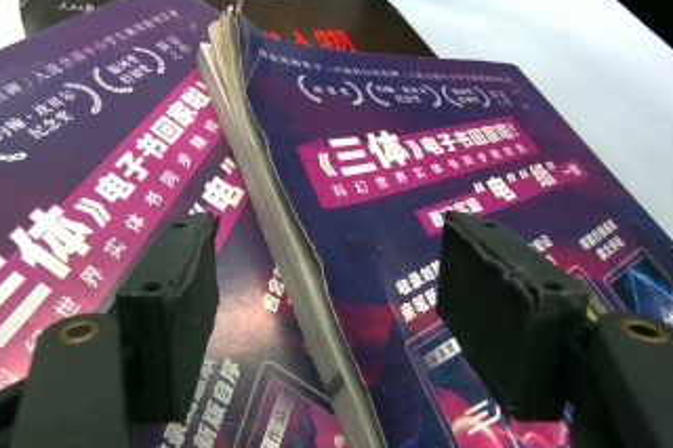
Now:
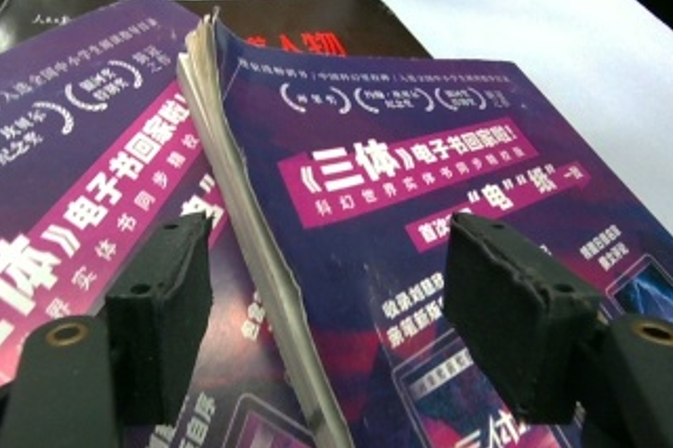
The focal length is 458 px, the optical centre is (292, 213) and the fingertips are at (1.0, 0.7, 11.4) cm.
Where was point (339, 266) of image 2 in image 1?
[355, 245]
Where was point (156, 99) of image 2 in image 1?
[179, 85]
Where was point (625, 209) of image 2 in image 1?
[621, 206]
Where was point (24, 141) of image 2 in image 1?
[56, 119]
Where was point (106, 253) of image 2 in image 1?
[135, 226]
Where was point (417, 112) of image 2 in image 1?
[425, 107]
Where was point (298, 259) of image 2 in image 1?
[318, 237]
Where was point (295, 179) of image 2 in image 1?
[313, 163]
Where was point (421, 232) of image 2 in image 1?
[431, 217]
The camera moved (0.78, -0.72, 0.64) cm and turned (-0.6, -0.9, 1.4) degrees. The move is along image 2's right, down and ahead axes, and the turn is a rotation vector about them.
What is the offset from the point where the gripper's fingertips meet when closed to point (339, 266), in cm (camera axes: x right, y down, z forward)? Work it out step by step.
Same point in image 1: (355, 245)
Lens distortion: small
Corrected for the turn = (355, 245) rotated by (0.6, 0.9, -1.4) degrees = (363, 239)
Shift in y = 239 - 266 = -27 px
Pixels from centre = 239 - 213 = 26 px
Depth = (focal length * move down - pixels from centre * move ahead) / shift = (458 * (-0.72) - 26 * 0.64) / (-27) = (-329.76 - 16.64) / (-27) = -346.4 / (-27) = 12.8 cm
Right of the camera = (x - centre x) * depth / focal length = (339 - 292) * 12.8 / 458 = 1.3 cm
Down from the camera = (y - centre y) * depth / focal length = (266 - 213) * 12.8 / 458 = 1.5 cm
From the fingertips = (right, down, depth) - fingertips = (1.3, 1.5, 12.8) - (1.0, 0.7, 11.4) = (0.3, 0.8, 1.4) cm
Is that point where the fingertips would close? maybe
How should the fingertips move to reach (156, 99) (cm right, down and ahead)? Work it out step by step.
Same point in image 1: (179, 85)
Lens distortion: small
Corrected for the turn = (179, 85) rotated by (0.6, 0.9, -1.4) degrees = (183, 83)
Shift in x = 183 - 156 = 27 px
Pixels from centre = 183 - 292 = -109 px
Depth = (focal length * move right - pixels from centre * move ahead) / shift = (458 * 0.78 - (-109) * 0.64) / 27 = (357.24 - (-69.76)) / 27 = 427 / 27 = 15.8 cm
Right of the camera = (x - centre x) * depth / focal length = (156 - 292) * 15.8 / 458 = -4.7 cm
Down from the camera = (y - centre y) * depth / focal length = (99 - 213) * 15.8 / 458 = -3.9 cm
From the fingertips = (right, down, depth) - fingertips = (-4.7, -3.9, 15.8) - (1.0, 0.7, 11.4) = (-5.7, -4.6, 4.4) cm
Is that point where the fingertips would close? no
